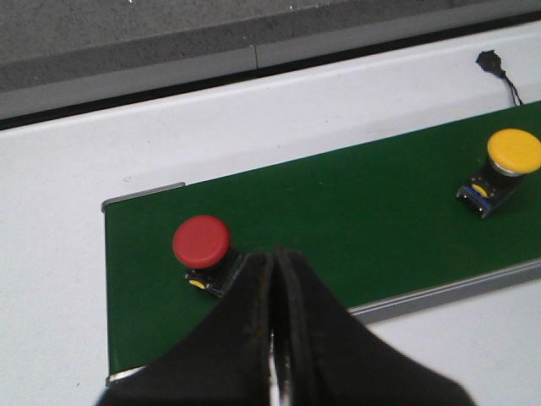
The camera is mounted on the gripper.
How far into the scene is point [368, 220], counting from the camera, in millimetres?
359
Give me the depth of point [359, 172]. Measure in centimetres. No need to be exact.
38
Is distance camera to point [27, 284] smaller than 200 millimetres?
No
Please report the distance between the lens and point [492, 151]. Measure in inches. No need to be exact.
13
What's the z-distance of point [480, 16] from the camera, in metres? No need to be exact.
0.55
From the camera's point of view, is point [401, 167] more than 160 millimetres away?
Yes
